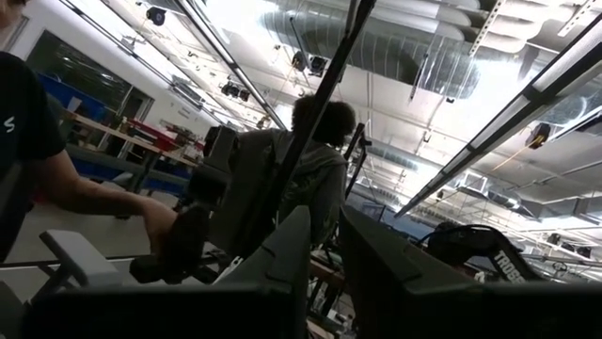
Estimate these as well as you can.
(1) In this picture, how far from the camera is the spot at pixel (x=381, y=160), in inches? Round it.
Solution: approximately 194 in
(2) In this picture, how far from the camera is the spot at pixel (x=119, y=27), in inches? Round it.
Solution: approximately 176 in
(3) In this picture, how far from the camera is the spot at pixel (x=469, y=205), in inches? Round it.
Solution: approximately 195 in
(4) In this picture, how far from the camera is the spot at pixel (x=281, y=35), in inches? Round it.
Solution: approximately 118 in
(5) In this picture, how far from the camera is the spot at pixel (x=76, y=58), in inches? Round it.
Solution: approximately 168 in
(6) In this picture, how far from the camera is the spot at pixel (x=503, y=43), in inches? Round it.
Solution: approximately 78 in
